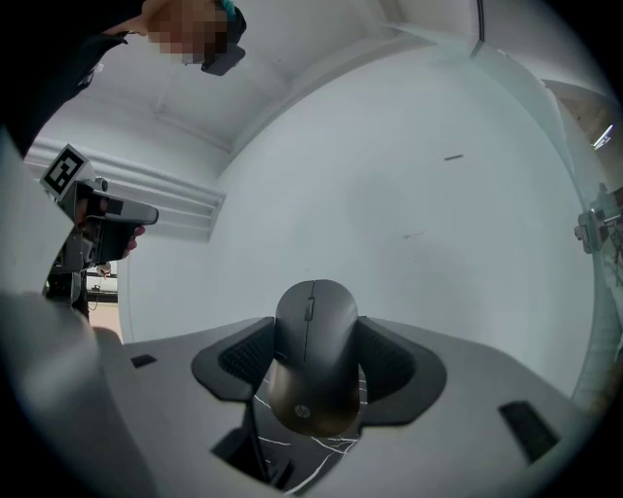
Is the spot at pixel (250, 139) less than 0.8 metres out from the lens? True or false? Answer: false
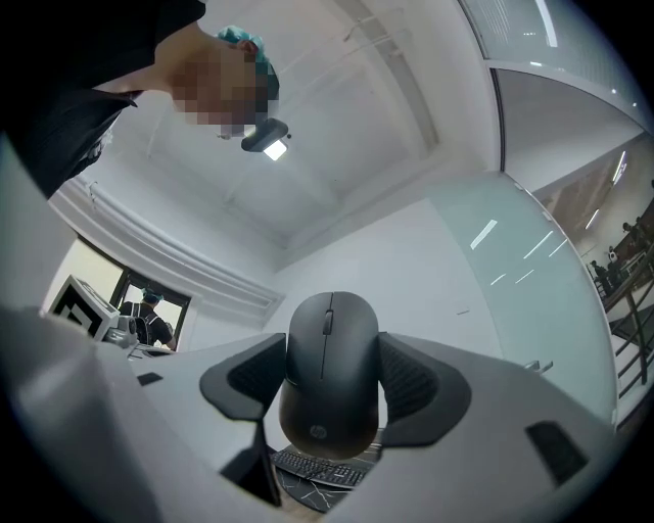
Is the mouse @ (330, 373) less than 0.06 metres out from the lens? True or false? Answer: false
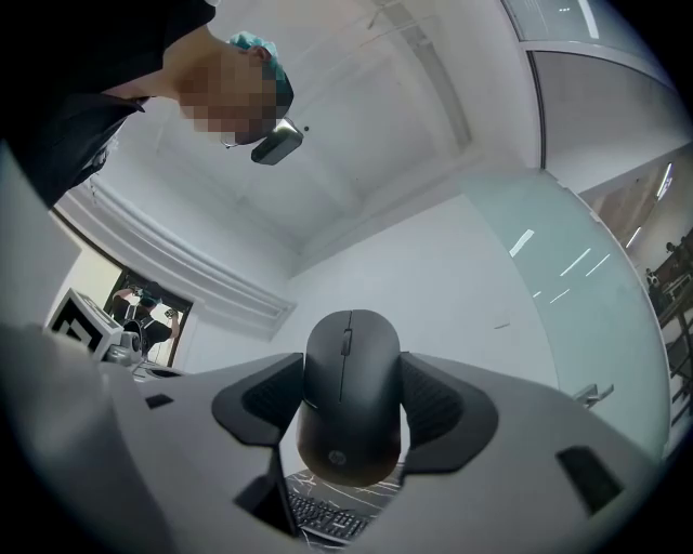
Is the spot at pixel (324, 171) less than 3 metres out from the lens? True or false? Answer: true
